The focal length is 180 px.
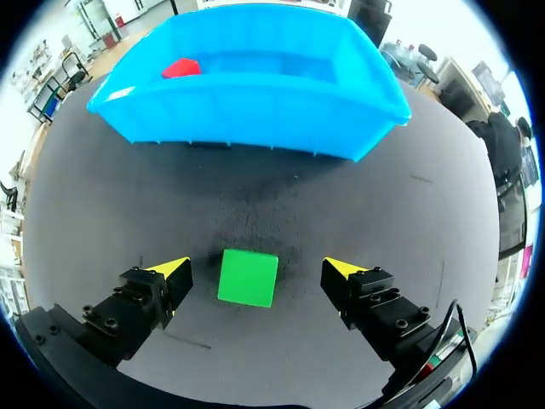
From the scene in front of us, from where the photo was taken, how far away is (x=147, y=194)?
0.429 ft

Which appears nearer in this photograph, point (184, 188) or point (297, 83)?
point (297, 83)

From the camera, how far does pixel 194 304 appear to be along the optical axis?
109 mm

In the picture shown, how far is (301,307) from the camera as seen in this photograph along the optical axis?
10.9 cm

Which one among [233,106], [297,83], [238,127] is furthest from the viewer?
[238,127]

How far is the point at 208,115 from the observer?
0.338 ft

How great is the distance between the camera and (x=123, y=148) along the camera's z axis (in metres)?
0.142

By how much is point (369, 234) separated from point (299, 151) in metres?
0.087

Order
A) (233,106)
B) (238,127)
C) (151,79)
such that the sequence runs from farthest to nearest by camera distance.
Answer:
(151,79), (238,127), (233,106)

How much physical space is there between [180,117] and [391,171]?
18.0 cm

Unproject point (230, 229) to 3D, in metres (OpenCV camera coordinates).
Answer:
(-0.023, 0.022, 0.125)

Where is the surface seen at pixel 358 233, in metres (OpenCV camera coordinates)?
(0.073, 0.026, 0.123)

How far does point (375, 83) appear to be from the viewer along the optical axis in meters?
0.090

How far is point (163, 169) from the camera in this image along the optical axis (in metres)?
0.137

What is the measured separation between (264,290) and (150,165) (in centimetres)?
13.7

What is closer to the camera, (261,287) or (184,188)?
(261,287)

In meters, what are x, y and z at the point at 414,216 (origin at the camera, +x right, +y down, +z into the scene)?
(0.142, 0.017, 0.125)

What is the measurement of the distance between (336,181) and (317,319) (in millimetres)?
106

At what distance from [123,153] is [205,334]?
0.183 m

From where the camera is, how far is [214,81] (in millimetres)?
72

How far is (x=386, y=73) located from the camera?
0.260 ft

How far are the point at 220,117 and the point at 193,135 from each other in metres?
0.038

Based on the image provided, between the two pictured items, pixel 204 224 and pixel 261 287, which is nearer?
pixel 261 287
